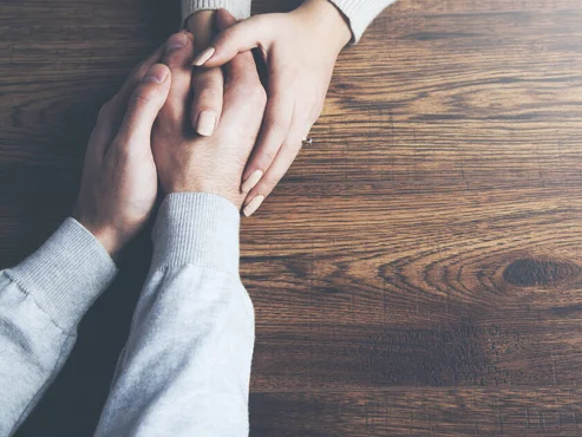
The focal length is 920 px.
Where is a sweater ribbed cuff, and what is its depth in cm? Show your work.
Location: (66, 274)
Edges: (41, 308), (92, 235)
Span in the image = √((92 - 41)² + (308 - 235)²) = 89 px
Actual span ≈ 7.3 cm
Distance = focal length · actual span / span in the image = 920 · 7.3 / 89 = 75.5 cm
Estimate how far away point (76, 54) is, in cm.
86.9
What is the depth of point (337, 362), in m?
0.771
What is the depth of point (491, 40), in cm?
87.0
